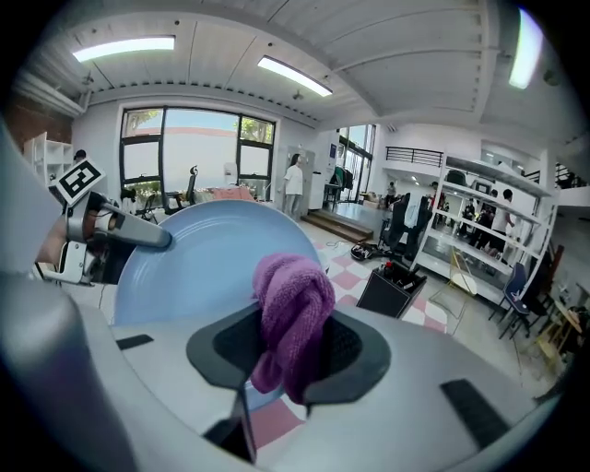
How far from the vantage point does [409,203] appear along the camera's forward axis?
1.341 meters

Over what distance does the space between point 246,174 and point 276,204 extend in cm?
103.2

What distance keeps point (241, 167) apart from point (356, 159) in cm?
406.0

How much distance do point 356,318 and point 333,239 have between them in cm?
274.9

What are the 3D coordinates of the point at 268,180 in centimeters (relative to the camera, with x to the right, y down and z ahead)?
(-61.9, -137.5, 352.5)

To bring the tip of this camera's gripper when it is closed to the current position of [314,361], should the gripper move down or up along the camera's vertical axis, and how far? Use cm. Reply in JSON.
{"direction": "down", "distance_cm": 3.3}

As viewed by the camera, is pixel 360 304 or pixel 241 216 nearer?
pixel 241 216

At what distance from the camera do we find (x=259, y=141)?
3065 millimetres

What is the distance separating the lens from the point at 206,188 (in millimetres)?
2697

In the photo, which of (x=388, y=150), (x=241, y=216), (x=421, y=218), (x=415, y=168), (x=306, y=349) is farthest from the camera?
(x=388, y=150)

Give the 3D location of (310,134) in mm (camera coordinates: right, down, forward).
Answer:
(502, -2747, 3419)

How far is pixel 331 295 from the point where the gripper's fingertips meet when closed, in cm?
4.6

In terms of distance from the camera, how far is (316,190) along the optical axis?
3719mm

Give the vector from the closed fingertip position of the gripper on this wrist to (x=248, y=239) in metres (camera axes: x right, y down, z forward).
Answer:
(-0.052, -0.044, 0.076)

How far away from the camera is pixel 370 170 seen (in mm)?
4682

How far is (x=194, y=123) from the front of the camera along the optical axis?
213.6 centimetres

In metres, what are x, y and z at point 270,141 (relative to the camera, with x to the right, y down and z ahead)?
(-0.558, -2.345, 3.212)

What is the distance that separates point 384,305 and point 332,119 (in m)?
4.286

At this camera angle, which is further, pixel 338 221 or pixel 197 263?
pixel 338 221

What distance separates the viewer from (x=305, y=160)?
3.228m

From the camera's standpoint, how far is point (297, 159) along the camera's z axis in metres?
3.030

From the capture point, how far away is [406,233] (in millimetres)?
1517

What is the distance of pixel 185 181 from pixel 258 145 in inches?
74.65

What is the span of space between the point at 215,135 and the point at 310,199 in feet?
9.097

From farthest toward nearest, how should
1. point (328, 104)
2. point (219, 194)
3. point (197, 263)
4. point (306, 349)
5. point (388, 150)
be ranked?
point (388, 150)
point (328, 104)
point (219, 194)
point (197, 263)
point (306, 349)

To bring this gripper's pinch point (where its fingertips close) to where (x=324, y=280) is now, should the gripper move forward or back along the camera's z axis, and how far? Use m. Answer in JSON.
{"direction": "back", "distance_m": 0.032}

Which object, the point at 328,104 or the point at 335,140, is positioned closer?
the point at 328,104
